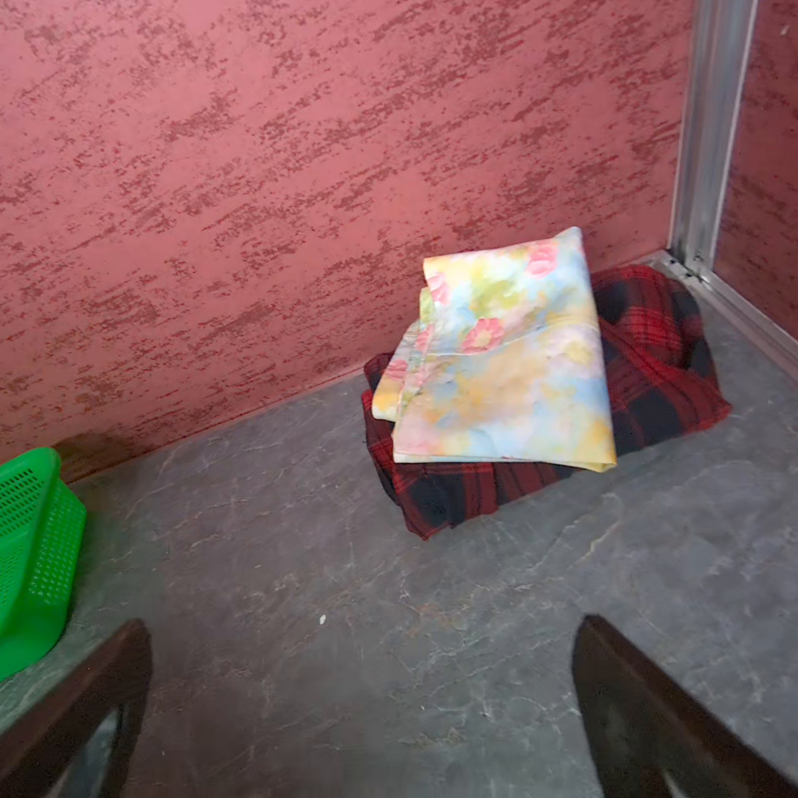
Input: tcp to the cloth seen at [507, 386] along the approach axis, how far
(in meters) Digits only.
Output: 0.271
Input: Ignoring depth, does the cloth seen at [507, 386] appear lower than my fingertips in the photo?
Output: no
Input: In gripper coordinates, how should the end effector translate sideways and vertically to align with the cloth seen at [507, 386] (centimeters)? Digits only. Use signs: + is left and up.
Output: (-13.0, -8.0)
